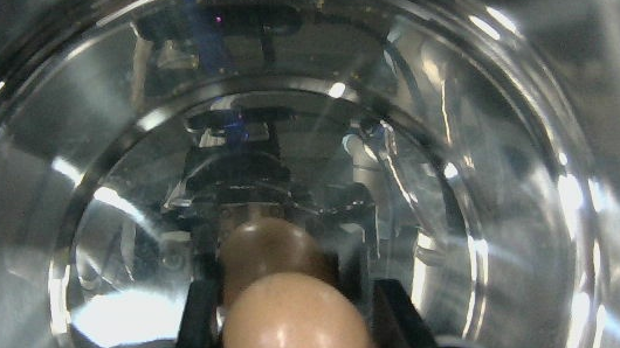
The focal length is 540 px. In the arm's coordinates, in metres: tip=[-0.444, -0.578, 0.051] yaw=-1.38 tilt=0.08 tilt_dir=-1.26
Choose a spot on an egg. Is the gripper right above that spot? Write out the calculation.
Egg: at (302, 336)
Going straight down, the gripper lands at: (294, 311)
Gap right in the picture ≈ -0.003 m
Gap up in the picture ≈ 0.010 m, after correcting for the viewing angle (in raw pixels, the point is below the landing spot)
Picture right, in the arm's axes = (cos(yaw), sin(yaw)) = (cos(-1.38), sin(-1.38)) = (0.190, -0.982)
Picture up, in the arm's axes = (-sin(yaw), cos(yaw)) = (0.982, 0.190)
Move = gap right × picture right + gap up × picture up = -0.003 × (0.190, -0.982) + 0.010 × (0.982, 0.190) = (0.009, 0.005) m
Goal = tip + move = (-0.444, -0.578) + (0.009, 0.005) = (-0.435, -0.573) m
Length of the move = √(0.009² + 0.005²) = 0.010 m
Lined up (within 0.02 m)? 0.010 < 0.02, so yes
